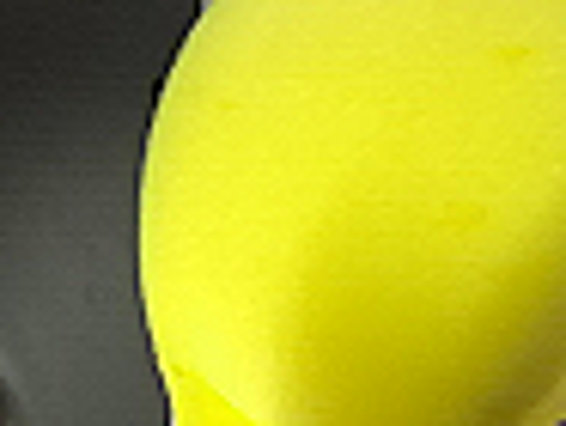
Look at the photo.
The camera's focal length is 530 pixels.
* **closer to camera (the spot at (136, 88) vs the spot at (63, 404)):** the spot at (136, 88)
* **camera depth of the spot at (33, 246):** 0.231 meters
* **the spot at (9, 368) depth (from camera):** 0.258 meters
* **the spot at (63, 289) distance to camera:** 0.238 meters
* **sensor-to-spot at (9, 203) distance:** 0.224 meters
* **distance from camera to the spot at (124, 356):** 0.249 meters
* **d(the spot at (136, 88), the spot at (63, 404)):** 0.170 meters
